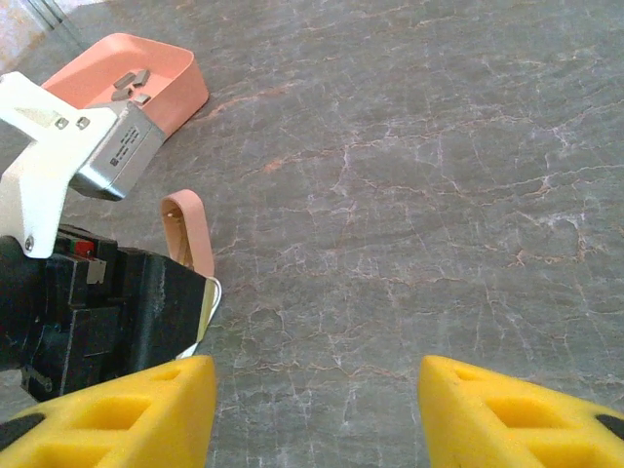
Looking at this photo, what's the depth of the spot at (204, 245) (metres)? Around 0.233 metres.
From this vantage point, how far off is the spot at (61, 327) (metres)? Around 0.146 metres.
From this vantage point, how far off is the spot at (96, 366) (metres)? Around 0.151 metres.
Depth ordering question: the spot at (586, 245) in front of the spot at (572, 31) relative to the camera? Yep.
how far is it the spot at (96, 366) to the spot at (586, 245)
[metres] Around 0.250 metres.
